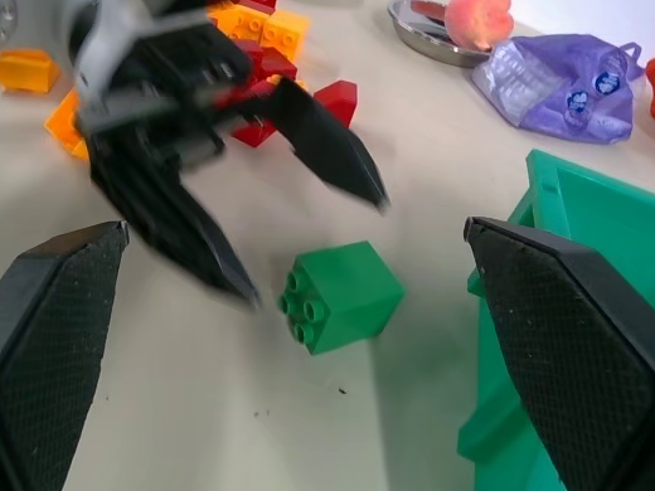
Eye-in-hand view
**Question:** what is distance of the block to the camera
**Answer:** 0.206 meters

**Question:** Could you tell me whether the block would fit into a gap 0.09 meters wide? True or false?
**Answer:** true

